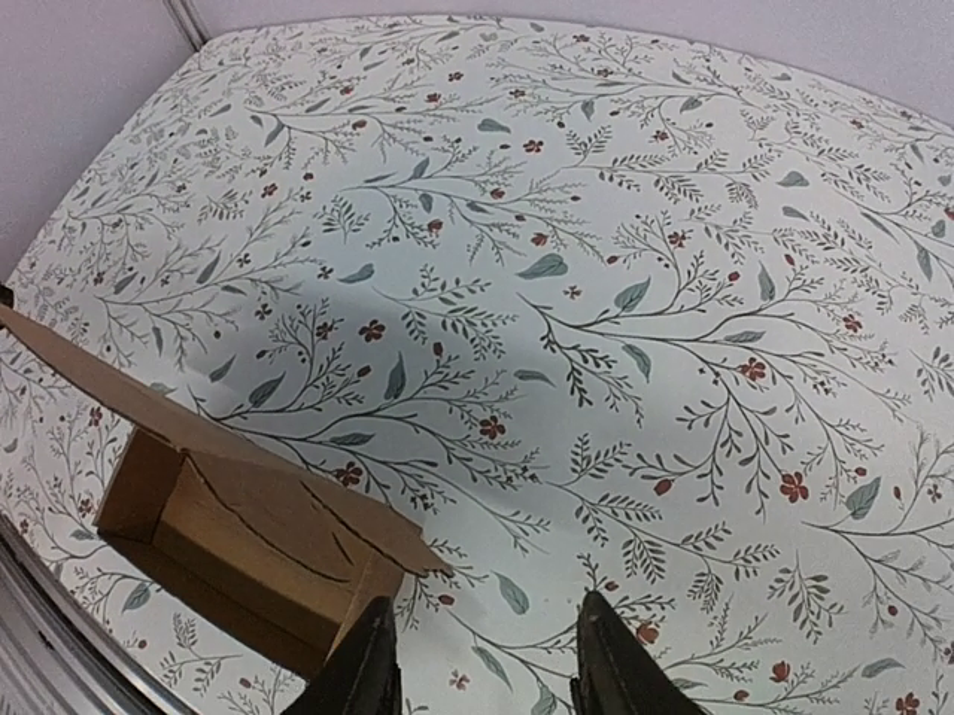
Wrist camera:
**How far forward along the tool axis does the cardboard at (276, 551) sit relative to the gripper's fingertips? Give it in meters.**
Roughly 0.134 m

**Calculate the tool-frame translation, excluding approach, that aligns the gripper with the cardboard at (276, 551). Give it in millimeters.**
121 mm to the left, 132 mm down

